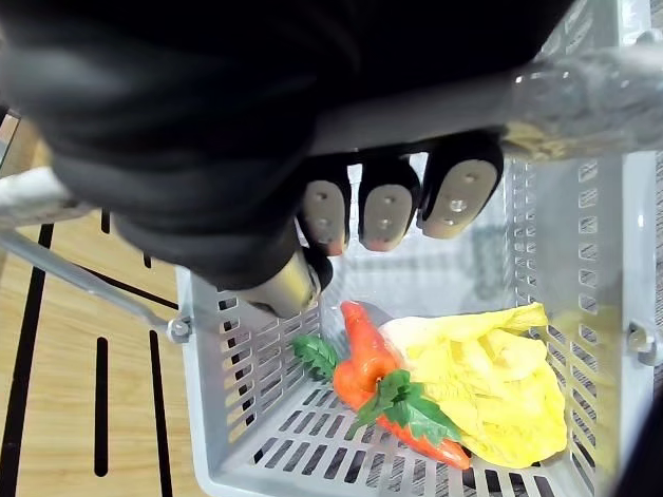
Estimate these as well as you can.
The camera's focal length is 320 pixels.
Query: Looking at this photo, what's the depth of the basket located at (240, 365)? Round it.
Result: 10 in
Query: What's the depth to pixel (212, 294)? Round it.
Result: 9 in
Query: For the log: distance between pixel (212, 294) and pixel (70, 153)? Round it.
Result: 7 in
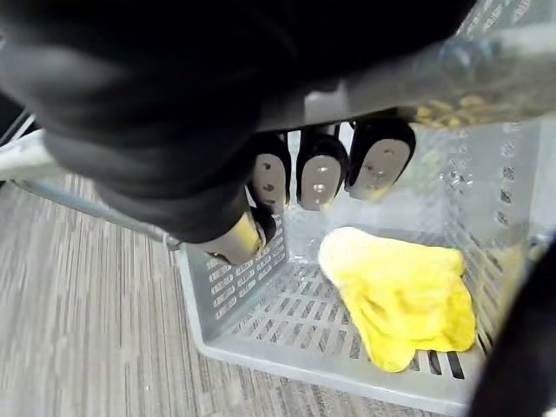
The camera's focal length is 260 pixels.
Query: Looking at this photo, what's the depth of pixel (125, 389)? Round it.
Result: 28 in
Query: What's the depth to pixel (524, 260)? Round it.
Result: 6 in
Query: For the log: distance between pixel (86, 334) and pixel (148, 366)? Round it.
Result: 12 in
